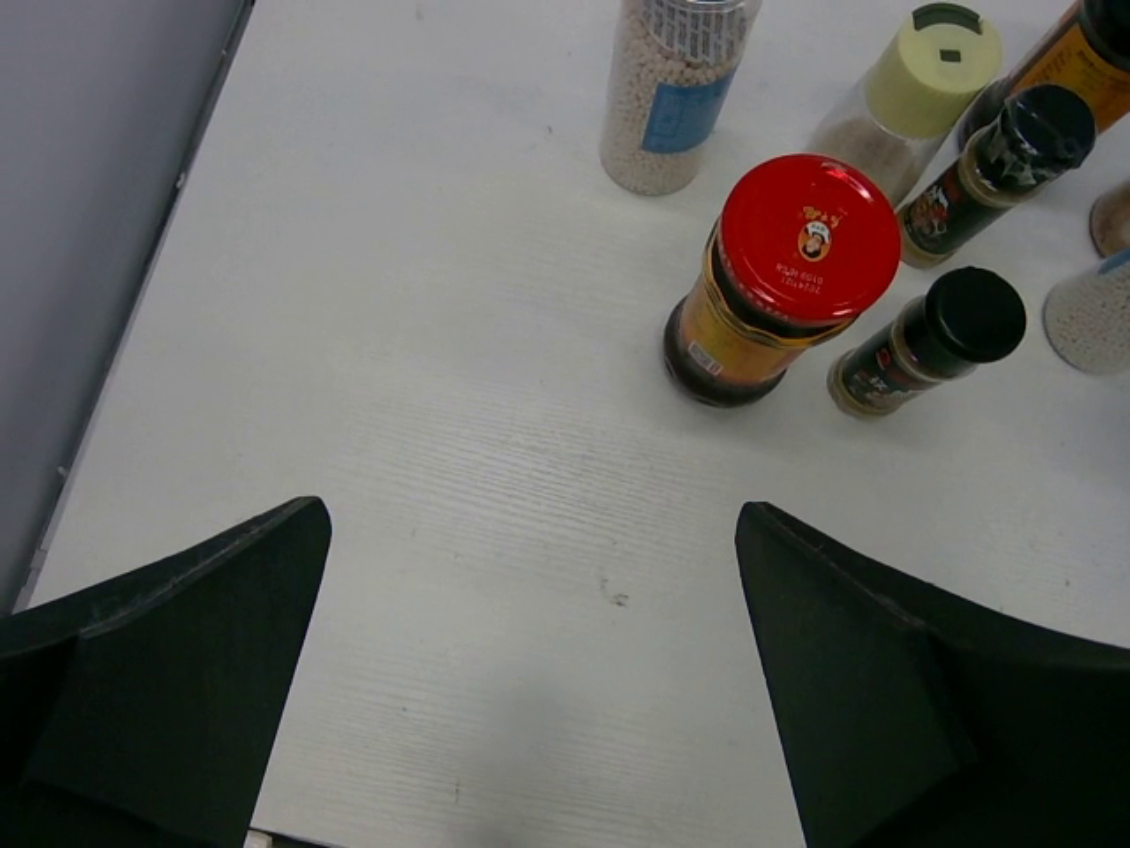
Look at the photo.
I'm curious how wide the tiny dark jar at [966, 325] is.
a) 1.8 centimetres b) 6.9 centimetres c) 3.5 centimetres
c)

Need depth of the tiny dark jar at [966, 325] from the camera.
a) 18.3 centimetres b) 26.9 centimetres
b)

